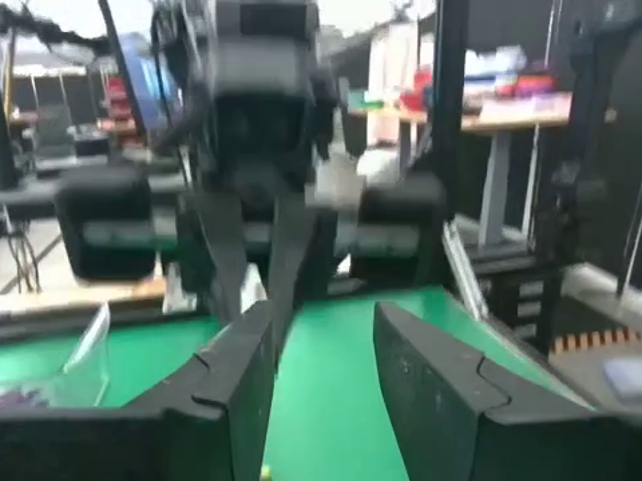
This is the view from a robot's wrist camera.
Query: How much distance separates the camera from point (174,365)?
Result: Depth: 527 millimeters.
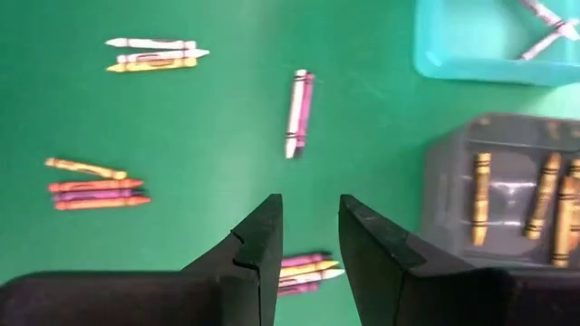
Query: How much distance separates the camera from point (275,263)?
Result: Depth: 78 millimeters.
